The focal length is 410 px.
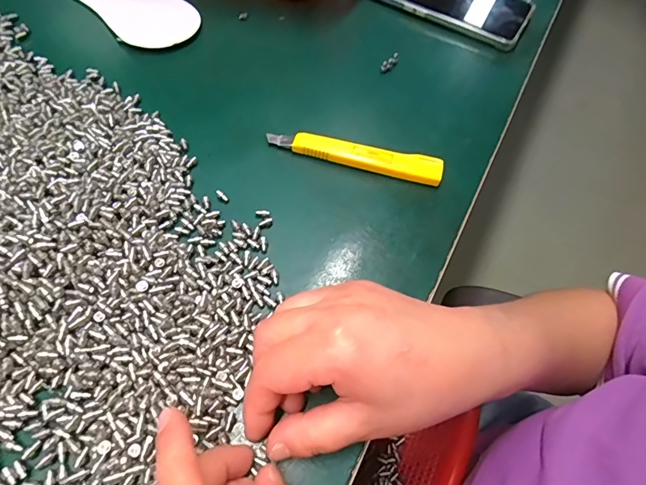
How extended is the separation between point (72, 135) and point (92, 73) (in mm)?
76

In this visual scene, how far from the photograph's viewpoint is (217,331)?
0.781 ft

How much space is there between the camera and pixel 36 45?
1.183ft

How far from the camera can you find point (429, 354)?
0.628 feet

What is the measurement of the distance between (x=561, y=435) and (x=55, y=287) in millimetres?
296

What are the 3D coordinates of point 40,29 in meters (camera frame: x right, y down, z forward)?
(-0.253, -0.191, 0.370)

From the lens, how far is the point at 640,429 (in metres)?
0.20

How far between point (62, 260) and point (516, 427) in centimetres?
29.1

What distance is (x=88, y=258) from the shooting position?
0.25 m

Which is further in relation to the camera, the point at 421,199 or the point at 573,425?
the point at 421,199

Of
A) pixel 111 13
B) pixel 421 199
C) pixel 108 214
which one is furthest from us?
pixel 111 13

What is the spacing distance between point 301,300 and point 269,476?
87mm

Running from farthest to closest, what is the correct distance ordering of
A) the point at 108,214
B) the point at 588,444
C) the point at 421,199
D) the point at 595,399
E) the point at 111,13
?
the point at 111,13 → the point at 421,199 → the point at 108,214 → the point at 595,399 → the point at 588,444

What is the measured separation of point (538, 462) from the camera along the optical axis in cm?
21.9

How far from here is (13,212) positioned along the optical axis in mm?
261

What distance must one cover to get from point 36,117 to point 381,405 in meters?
0.32

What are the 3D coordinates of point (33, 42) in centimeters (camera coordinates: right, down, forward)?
(-25.3, -17.5, 36.2)

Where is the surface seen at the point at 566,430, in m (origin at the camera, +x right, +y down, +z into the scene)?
(0.133, 0.103, 0.226)

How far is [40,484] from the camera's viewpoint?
20.5 cm

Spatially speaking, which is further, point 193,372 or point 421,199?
point 421,199

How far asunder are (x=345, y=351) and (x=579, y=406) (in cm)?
15.1

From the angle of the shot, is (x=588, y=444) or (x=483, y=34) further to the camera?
(x=483, y=34)

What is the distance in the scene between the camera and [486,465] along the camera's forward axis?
24.5 centimetres
